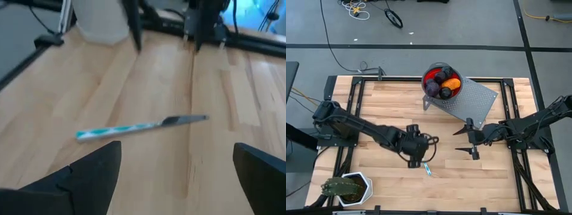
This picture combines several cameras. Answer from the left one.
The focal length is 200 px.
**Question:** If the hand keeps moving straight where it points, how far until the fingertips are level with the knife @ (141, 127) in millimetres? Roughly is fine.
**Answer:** Along the tool axis, the knife @ (141, 127) sits beyond the tool tip by 205 mm.

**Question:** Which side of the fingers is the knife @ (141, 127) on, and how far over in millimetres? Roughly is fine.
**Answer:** The TCP must translate sideways to align with the knife @ (141, 127), by 43 mm left.

